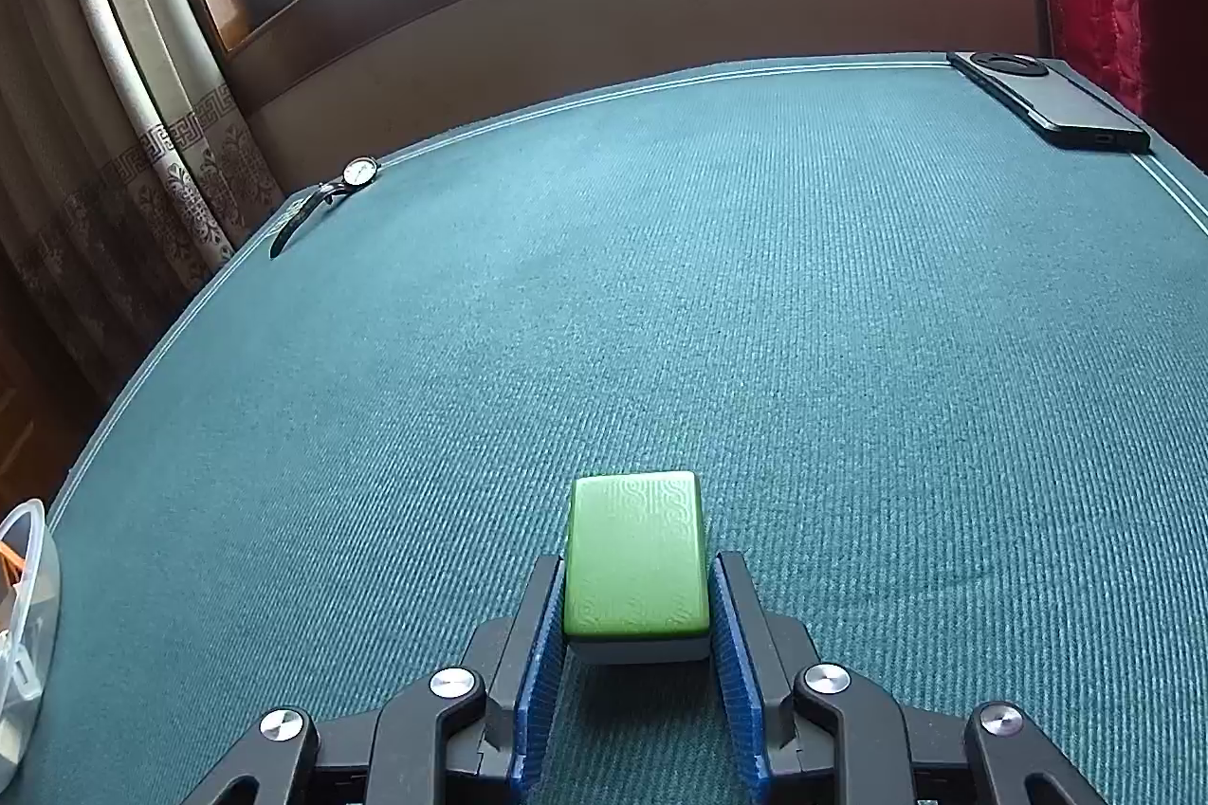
Do you know how wide the green block at (637, 589) is in inches? Round it. Answer in JSON.
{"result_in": 1}
The green block at (637, 589) is how far from the camera in inches? Round it. Answer in JSON.
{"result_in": 4}
